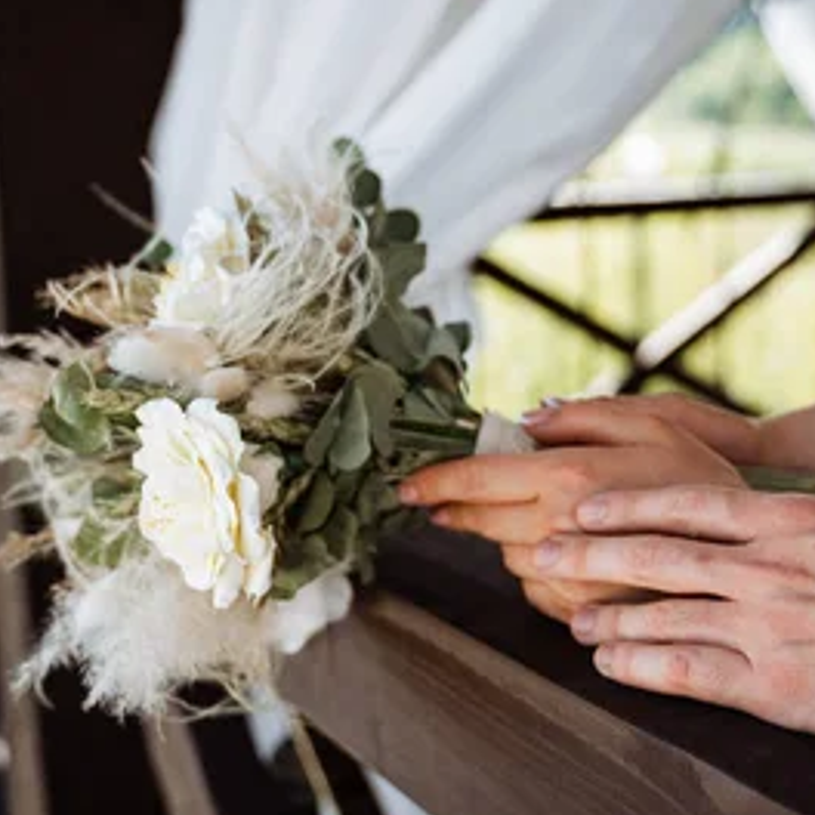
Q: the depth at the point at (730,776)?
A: 70.1 centimeters.
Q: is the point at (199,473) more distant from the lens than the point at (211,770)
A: No.
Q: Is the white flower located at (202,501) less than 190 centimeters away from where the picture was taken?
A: Yes.
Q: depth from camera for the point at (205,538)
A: 81.1 centimeters.
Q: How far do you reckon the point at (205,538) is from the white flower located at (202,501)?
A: 1.4 centimeters.
